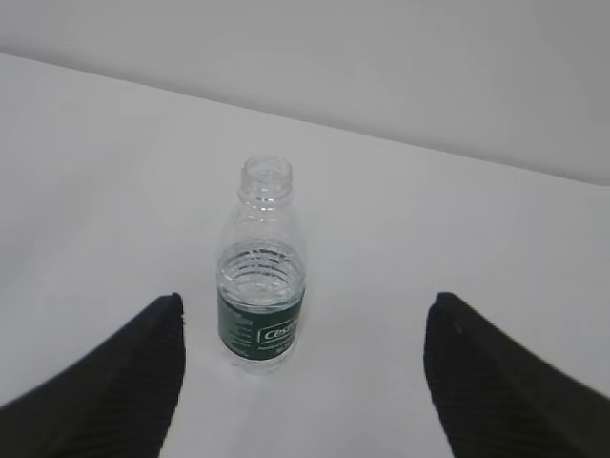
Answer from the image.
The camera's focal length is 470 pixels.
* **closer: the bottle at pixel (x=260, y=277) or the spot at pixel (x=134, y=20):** The bottle at pixel (x=260, y=277)
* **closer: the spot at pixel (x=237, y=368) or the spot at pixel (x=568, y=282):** The spot at pixel (x=237, y=368)
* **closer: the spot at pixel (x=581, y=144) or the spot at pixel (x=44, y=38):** The spot at pixel (x=581, y=144)
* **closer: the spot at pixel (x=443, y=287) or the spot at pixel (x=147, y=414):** The spot at pixel (x=147, y=414)
